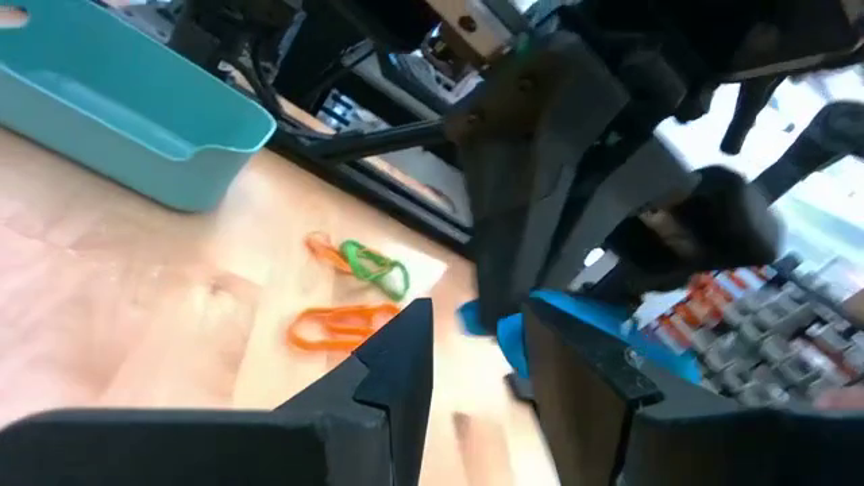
**distance camera the teal basket near 105,96
Options: 0.168 m | 0.307 m**
0.307 m

**left or right for the teal basket near 105,96
Options: right | left**
left

